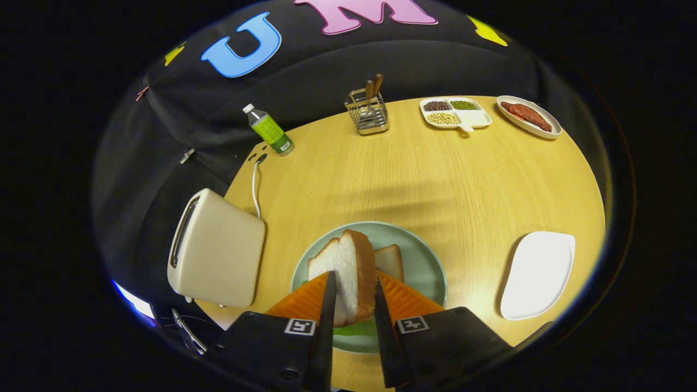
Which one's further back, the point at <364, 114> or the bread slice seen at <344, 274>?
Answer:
the point at <364, 114>
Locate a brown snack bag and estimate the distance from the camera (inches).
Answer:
no brown snack bag in this image
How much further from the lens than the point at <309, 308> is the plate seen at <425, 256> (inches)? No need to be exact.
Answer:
~4in
